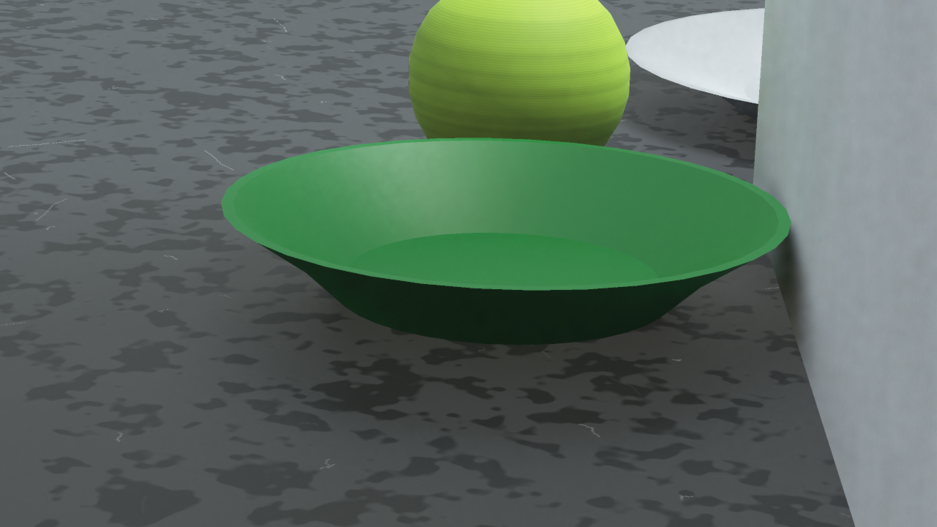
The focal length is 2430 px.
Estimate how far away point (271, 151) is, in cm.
74.2
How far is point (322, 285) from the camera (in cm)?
58.5
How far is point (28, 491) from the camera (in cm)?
47.6
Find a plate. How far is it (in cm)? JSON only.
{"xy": [505, 233], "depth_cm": 64.8}
